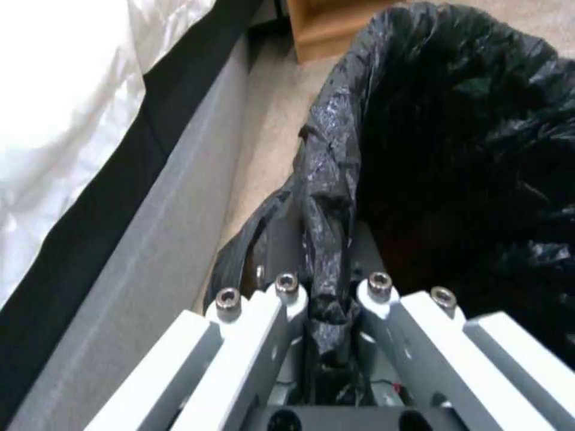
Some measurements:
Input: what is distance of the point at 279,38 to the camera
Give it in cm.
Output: Maybe 129.3 cm.
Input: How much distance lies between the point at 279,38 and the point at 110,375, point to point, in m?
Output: 1.187 m or so.
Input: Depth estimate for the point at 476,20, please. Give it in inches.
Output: Around 5.9 in.
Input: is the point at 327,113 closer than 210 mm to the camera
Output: Yes
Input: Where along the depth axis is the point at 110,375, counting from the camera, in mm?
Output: I'd say 398 mm.
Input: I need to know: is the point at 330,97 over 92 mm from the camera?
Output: Yes
